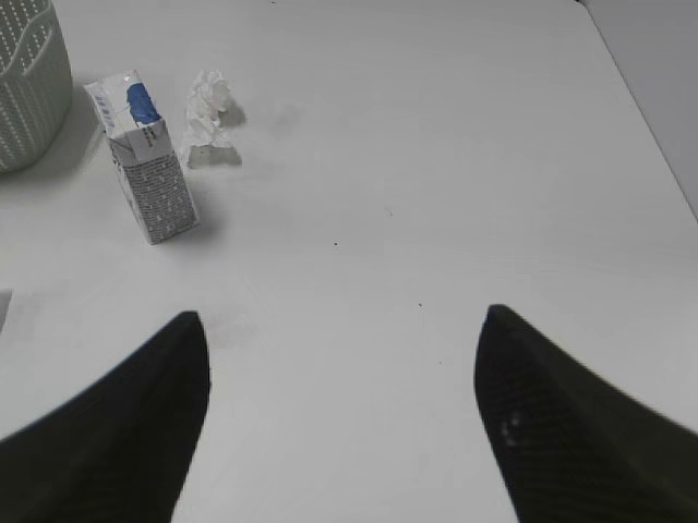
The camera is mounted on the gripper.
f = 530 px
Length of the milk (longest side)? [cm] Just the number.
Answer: 11.8
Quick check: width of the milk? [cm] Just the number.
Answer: 3.6
